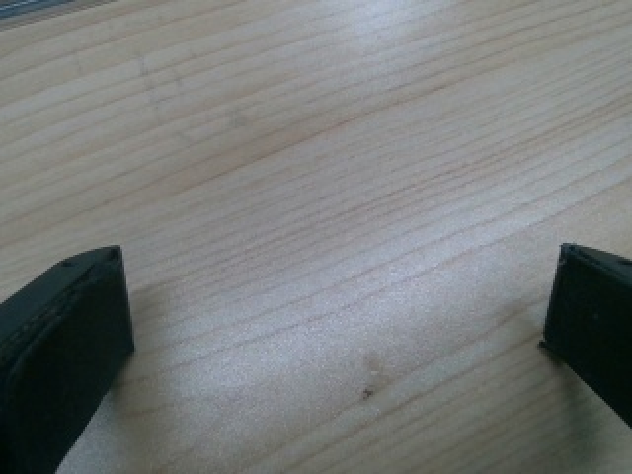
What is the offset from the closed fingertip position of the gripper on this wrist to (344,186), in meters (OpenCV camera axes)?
(0.004, -0.021, 0.002)

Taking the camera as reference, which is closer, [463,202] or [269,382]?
[269,382]

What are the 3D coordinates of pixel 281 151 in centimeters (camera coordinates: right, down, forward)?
(-1.0, -2.4, 12.1)

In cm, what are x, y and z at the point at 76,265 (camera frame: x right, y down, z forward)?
(-4.3, 0.5, 7.4)

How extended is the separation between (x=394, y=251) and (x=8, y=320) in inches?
3.18

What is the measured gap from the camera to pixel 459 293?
10.4cm

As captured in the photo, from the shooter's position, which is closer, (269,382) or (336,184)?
(269,382)

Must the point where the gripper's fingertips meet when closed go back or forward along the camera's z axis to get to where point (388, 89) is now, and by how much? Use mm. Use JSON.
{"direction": "forward", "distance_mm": 18}

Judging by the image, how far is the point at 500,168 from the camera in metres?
0.120

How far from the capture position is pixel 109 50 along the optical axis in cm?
13.6

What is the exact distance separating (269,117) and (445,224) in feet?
0.191

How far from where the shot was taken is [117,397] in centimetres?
9.1

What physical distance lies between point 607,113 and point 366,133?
0.236ft

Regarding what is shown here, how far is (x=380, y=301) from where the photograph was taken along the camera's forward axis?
0.102 m

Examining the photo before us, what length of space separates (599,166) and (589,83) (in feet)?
0.103

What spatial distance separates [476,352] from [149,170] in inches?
3.75

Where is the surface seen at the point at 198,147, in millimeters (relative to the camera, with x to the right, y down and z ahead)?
(-34, -26, 121)

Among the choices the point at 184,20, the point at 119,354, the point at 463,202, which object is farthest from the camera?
the point at 184,20

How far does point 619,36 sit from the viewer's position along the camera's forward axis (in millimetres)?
145

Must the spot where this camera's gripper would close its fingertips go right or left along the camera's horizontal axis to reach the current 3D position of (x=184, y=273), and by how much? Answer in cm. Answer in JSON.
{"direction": "left", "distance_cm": 3.6}

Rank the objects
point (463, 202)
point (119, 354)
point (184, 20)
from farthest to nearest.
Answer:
point (184, 20) > point (463, 202) > point (119, 354)

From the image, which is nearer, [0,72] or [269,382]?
[269,382]

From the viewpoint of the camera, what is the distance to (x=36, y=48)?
0.135 m

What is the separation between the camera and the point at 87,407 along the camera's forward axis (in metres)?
0.071

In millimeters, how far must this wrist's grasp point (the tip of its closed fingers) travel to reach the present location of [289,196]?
21

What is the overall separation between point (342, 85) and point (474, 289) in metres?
0.071

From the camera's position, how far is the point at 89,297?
0.070m
